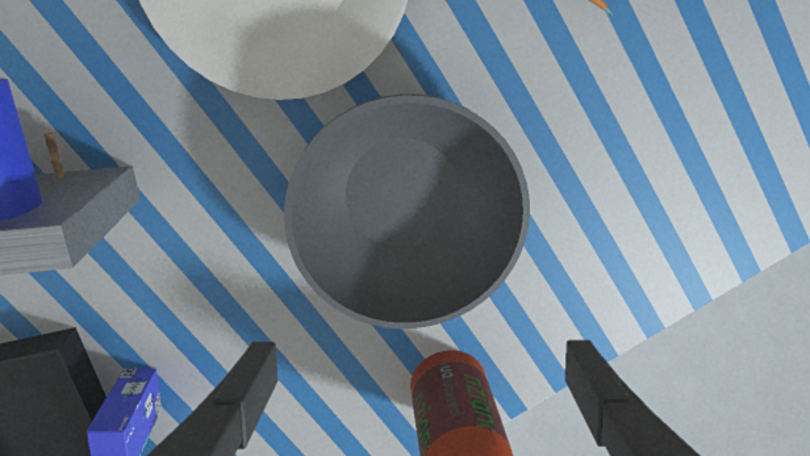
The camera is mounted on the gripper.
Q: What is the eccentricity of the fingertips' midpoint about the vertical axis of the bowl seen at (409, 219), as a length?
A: Around 3.9 cm
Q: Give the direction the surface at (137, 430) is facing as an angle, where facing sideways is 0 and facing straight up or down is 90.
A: Around 0 deg
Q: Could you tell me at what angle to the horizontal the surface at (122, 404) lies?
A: Around 90 deg
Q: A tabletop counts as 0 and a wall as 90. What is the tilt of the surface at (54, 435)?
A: Around 0 deg
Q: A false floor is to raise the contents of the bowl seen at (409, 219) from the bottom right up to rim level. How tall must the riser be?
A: Around 4.5 cm
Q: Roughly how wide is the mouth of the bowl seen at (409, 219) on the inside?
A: Around 12.5 cm
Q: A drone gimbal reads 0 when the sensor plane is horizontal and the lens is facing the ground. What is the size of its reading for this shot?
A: Around 20 deg
